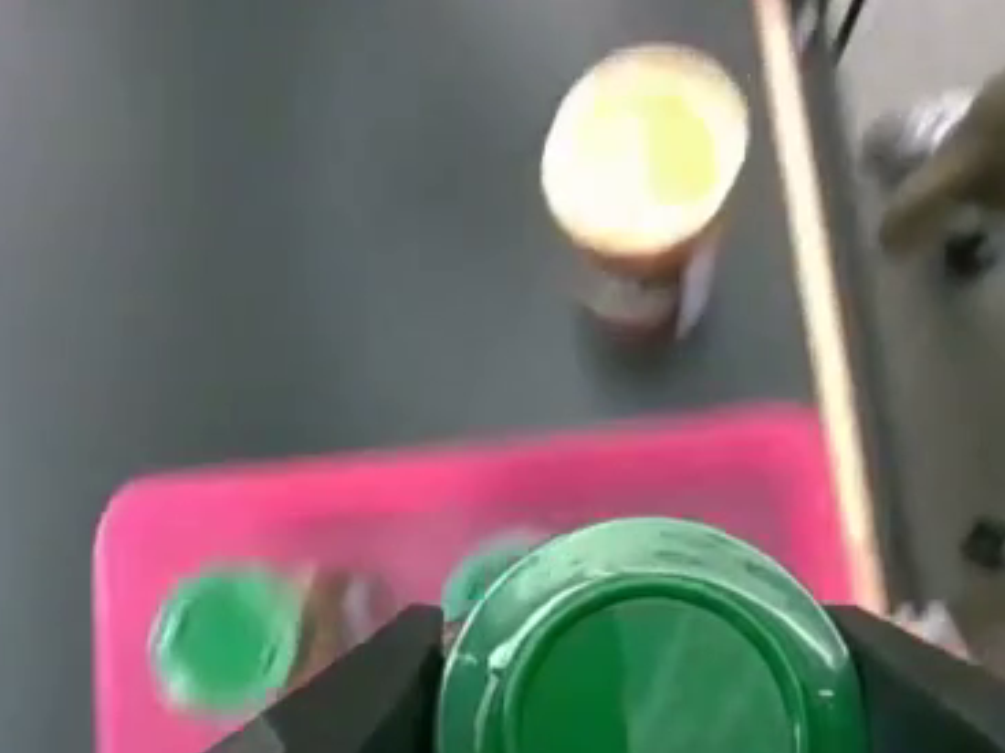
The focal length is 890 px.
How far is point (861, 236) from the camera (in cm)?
38.1
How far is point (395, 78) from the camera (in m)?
0.408
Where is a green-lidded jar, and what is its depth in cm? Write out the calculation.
Location: (650, 726)
Opposite edges: (436, 743), (863, 743)
Apparent size = 863 − 436 = 427 px
Physical size ≈ 4.3 cm
Depth = focal length × physical size ÷ apparent size = 890 × 4.3 ÷ 427 = 9.0 cm
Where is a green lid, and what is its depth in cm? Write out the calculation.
Location: (225, 633)
Opposite edges: (151, 640), (297, 640)
Apparent size = 297 − 151 = 146 px
Physical size ≈ 4.4 cm
Depth = focal length × physical size ÷ apparent size = 890 × 4.4 ÷ 146 = 26.8 cm
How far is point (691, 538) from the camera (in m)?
0.095
